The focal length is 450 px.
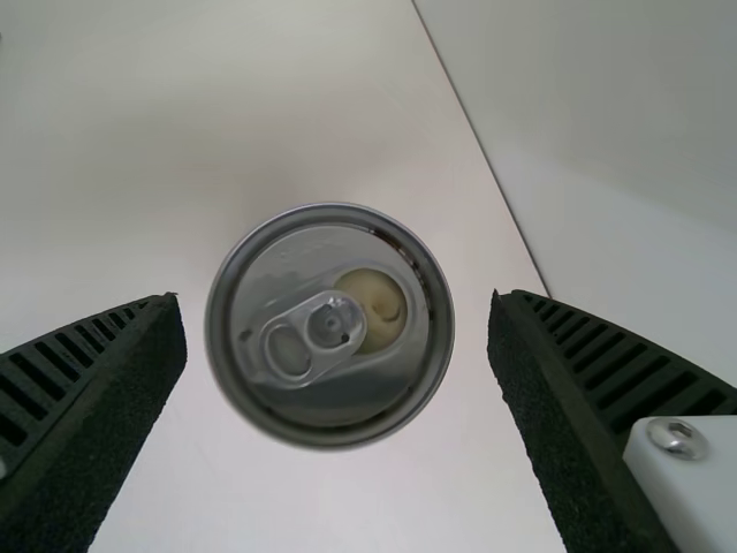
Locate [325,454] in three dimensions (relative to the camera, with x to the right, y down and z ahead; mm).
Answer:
(-23, 94, 239)

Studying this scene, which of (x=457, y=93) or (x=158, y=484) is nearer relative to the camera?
(x=158, y=484)

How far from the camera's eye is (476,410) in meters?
0.251

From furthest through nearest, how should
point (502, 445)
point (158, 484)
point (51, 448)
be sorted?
point (502, 445) → point (158, 484) → point (51, 448)

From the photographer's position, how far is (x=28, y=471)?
0.062 metres

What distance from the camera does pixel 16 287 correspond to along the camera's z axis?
0.225m

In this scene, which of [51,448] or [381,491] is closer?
[51,448]

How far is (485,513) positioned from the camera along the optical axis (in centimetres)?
24.7

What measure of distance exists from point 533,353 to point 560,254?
0.594ft

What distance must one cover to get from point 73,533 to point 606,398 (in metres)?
0.089

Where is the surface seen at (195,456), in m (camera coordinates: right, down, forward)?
(-0.089, 0.092, 0.230)

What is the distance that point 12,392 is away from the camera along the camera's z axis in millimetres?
76

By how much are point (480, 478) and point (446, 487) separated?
0.020 m

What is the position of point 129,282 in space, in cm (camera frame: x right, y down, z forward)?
(-12.4, 0.4, 23.2)

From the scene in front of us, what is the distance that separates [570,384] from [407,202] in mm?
184

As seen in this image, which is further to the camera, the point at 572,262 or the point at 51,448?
the point at 572,262

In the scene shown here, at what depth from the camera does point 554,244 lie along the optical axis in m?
0.254

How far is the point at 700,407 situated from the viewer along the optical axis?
73mm

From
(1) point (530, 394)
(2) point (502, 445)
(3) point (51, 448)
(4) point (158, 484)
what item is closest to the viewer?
(3) point (51, 448)

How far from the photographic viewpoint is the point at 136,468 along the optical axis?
226mm

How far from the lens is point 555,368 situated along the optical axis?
0.085m

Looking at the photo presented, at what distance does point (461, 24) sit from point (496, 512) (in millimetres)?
266
